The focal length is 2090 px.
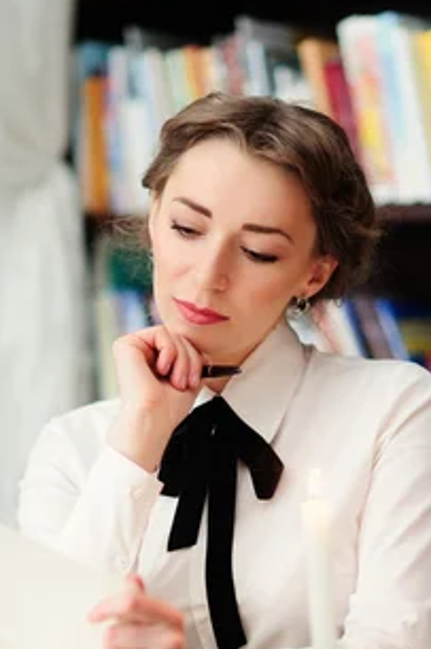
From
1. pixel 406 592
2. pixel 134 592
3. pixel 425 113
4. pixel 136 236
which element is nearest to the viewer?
pixel 134 592

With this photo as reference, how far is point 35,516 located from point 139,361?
0.24m

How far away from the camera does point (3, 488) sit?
133 inches

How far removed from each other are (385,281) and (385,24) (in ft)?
1.49

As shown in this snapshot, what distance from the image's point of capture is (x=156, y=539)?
6.60 ft

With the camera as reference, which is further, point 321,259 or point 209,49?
point 209,49

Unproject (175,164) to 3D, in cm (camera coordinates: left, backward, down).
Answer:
(4, -210, -16)

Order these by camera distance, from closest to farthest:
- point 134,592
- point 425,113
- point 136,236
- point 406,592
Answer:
point 134,592 < point 406,592 < point 136,236 < point 425,113

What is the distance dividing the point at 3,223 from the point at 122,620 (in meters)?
1.94

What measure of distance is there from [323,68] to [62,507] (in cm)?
132

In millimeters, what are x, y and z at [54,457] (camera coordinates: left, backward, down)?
(164, -2124, 135)

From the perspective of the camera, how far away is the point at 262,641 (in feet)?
6.39

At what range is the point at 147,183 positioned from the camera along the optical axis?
85.9 inches

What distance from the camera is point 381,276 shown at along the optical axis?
3.40 meters

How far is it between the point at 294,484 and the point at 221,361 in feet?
0.47

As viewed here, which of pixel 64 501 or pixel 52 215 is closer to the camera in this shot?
pixel 64 501

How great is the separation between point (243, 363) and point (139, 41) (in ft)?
4.85

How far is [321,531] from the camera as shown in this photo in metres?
1.48

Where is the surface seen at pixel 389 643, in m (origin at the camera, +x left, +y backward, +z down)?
(-0.15, -1.76, 0.27)

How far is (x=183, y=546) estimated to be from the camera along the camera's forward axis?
1.97 metres

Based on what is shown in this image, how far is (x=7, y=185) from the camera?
133 inches

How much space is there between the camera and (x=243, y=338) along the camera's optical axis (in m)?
2.03

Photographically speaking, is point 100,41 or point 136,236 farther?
point 100,41
